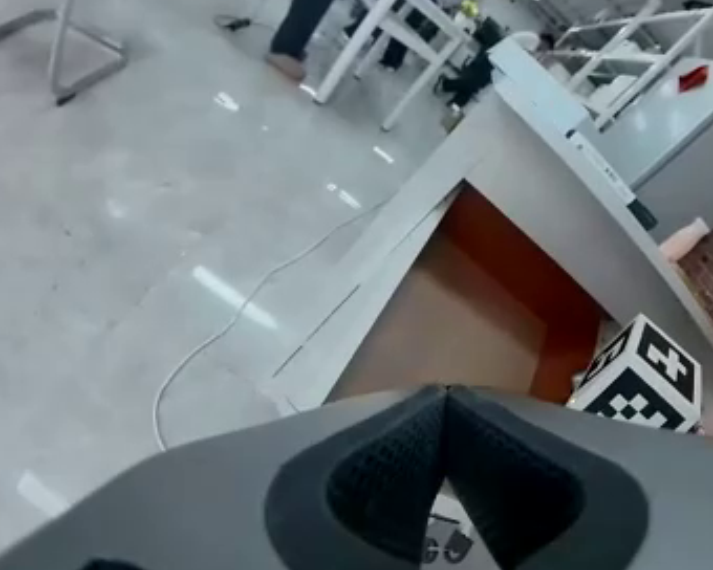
Query: Checking: how far is point [521, 36] from the drawer seen at [447, 307] (cm)? A rough figure will do.
Result: The vector from point [521, 36] to the drawer seen at [447, 307] has a length of 390 centimeters.
Query: Find the distance between the drawer seen at [447, 307] and the camera. (in cm) A rough figure will do.
Result: The estimated depth of the drawer seen at [447, 307] from the camera is 41 centimeters.
Query: What's the distance between point [189, 66] and point [353, 139] (cm)? A rough figure will do.
Result: The distance from point [189, 66] to point [353, 139] is 87 centimeters.
